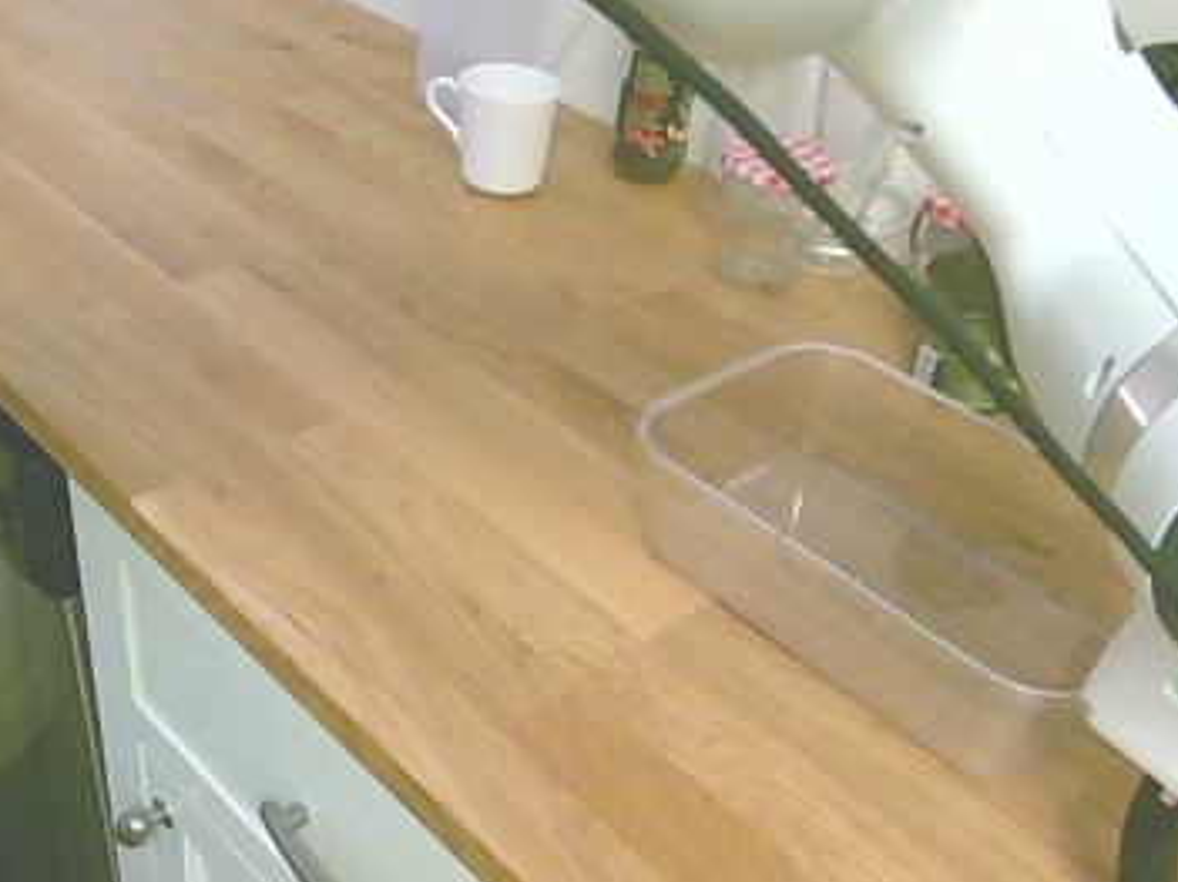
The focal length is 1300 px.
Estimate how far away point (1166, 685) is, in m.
0.46
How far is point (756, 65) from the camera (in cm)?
25.0
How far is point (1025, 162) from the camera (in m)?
0.36
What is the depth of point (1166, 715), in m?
0.46
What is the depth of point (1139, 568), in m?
0.32
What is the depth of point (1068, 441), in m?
0.36
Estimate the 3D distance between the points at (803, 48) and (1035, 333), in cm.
17.7
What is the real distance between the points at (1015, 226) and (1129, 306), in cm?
4.5
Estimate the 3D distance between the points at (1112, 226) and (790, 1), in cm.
19.1
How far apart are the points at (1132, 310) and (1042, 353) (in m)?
0.04
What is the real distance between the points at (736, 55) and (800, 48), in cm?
1.2
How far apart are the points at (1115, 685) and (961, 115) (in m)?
0.24
